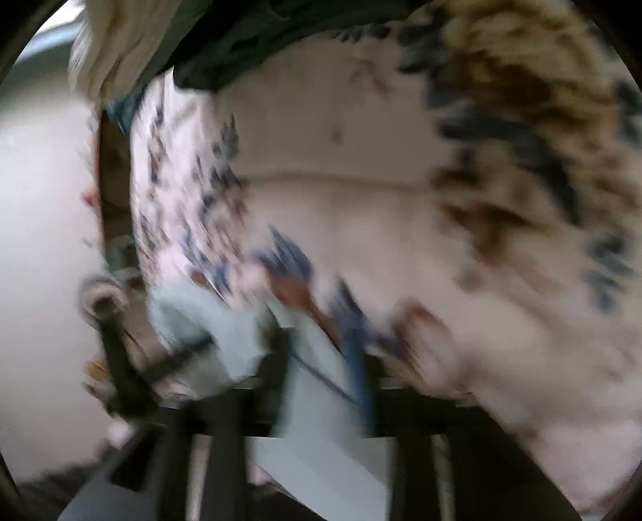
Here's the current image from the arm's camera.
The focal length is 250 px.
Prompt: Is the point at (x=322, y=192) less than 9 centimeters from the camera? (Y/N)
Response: N

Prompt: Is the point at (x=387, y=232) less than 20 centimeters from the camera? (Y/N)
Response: Y

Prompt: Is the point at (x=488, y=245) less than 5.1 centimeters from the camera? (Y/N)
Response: N

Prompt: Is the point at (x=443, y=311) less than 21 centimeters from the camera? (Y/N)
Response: Y

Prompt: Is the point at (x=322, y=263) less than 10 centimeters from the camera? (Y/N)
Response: N

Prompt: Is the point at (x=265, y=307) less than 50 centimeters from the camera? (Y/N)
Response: Y

